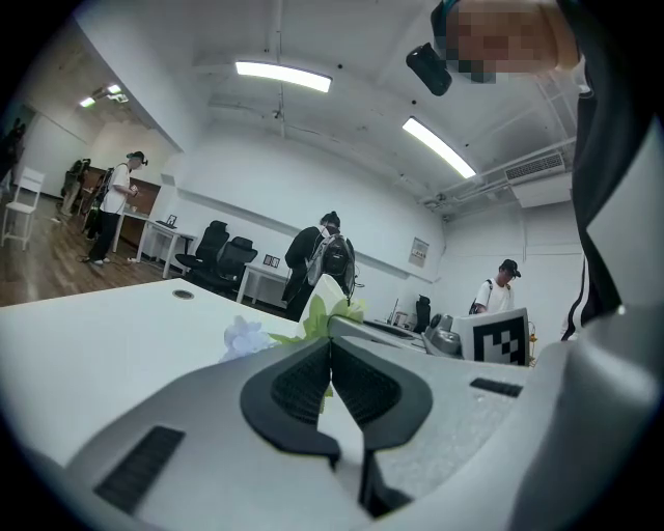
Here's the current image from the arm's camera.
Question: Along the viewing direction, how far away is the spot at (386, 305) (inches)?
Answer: 115.9 in, roughly.

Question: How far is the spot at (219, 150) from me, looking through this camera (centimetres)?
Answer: Roughly 216.8 cm.

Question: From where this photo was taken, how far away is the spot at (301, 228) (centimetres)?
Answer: Its depth is about 256.8 cm.

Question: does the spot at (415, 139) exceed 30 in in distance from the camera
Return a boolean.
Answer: true

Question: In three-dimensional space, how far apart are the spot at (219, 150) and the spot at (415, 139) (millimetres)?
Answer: Approximately 3390 mm.

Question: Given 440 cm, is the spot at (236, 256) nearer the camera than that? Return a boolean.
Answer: true

